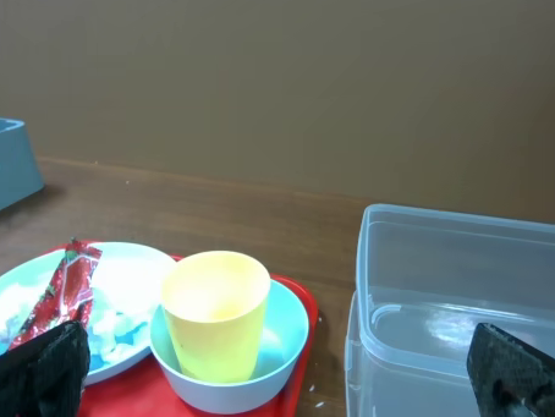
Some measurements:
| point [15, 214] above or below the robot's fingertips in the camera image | above |
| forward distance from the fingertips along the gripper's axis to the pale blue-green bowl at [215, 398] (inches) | 4.3 |
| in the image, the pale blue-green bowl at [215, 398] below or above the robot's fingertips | below |
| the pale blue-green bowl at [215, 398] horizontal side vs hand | left |
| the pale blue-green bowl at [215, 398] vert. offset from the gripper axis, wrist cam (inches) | down by 6.2 |
